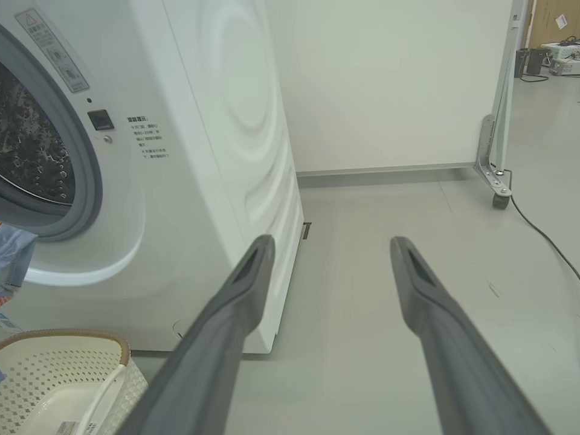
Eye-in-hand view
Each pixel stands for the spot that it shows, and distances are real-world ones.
how far between point column 331, row 109 and point column 148, row 168 -> 67.5 cm.
Tell me how far into the scene point column 179, row 371 sits, measured from the camera. -> 6.4 cm.
Guess how far point column 331, row 109 is from the lens. -> 90.8 cm.
point column 148, row 168 vs point column 451, row 365, which is further away -> Point column 148, row 168.
Give me the direct distance from point column 283, row 259 to point column 179, row 371. -> 63.0 cm.
Estimate how far from the lens point column 299, row 73 is. -> 86.9 cm.
What's the range from the camera to point column 283, row 259? -> 69.0 cm.
Please report the distance between the lens and point column 347, row 324. -> 60.9 cm.
